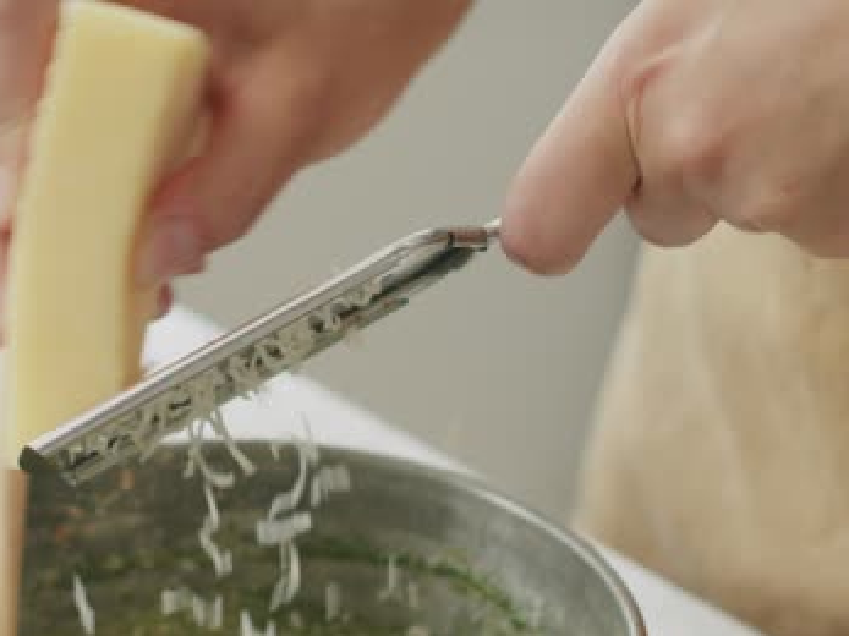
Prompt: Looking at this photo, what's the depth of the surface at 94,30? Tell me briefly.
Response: The surface at 94,30 appears at a camera distance of 33.6 inches.

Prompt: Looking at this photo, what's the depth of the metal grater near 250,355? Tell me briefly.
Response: The metal grater near 250,355 appears at a camera distance of 33.1 inches.

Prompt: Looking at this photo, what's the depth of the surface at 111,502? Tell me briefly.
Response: The surface at 111,502 appears at a camera distance of 37.2 inches.

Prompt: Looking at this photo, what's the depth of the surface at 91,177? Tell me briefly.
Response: The surface at 91,177 appears at a camera distance of 34.3 inches.

